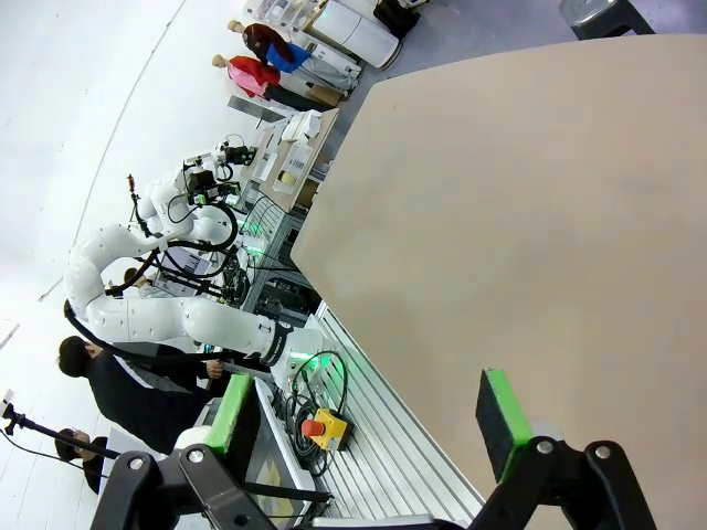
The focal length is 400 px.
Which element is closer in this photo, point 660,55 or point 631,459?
point 631,459

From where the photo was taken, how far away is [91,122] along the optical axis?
3827mm

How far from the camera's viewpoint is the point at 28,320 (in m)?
2.979

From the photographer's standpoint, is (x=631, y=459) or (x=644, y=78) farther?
(x=644, y=78)

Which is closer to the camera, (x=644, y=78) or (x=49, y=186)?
(x=644, y=78)

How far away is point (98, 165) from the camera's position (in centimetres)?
409.1

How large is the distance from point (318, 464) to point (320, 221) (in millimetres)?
634

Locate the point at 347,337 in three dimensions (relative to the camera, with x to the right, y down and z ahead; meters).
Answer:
(-0.018, 0.168, 1.016)

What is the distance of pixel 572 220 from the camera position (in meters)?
0.406

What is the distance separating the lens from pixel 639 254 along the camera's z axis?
32.1cm

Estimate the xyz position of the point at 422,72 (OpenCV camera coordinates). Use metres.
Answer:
(0.165, -0.484, 0.880)

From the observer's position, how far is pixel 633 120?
35.9 centimetres

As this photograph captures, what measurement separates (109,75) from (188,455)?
5.185 metres

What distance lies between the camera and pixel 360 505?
0.721m

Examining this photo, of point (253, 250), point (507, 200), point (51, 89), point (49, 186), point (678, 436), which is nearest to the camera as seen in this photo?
point (678, 436)

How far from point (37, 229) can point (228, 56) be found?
3.296 m

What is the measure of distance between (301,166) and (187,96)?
336.8 cm

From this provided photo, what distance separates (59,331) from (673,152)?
14.372ft

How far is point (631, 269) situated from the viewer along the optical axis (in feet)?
1.064

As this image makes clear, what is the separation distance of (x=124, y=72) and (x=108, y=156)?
41.76 inches

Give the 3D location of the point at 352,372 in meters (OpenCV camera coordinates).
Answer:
(-0.004, 0.239, 0.929)

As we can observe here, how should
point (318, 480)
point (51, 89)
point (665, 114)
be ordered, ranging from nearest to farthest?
point (665, 114), point (318, 480), point (51, 89)

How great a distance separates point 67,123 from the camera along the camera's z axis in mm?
3652
